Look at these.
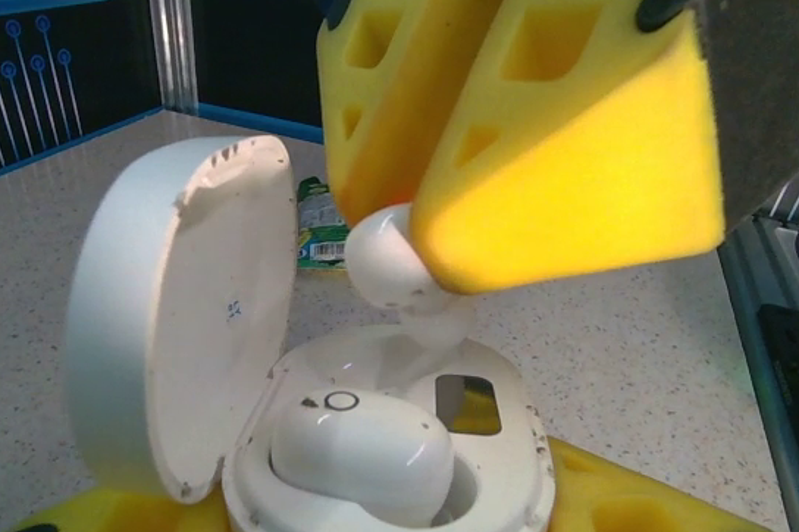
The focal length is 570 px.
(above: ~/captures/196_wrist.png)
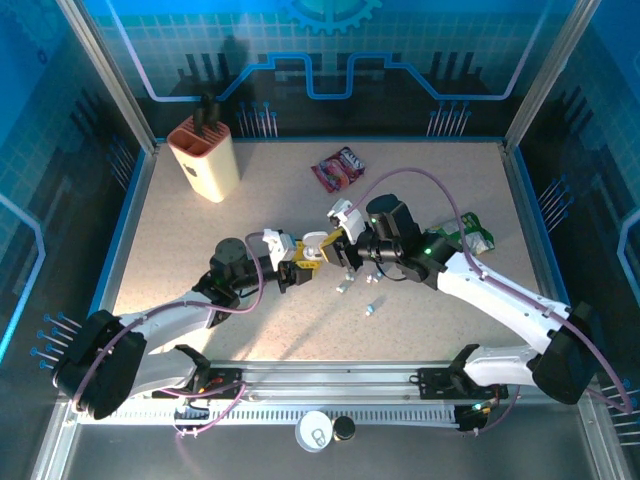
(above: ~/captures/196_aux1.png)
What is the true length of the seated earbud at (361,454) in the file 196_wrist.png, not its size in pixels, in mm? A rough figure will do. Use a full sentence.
The true length of the seated earbud at (361,454) in the file 196_wrist.png, not its pixel size, is 20 mm.
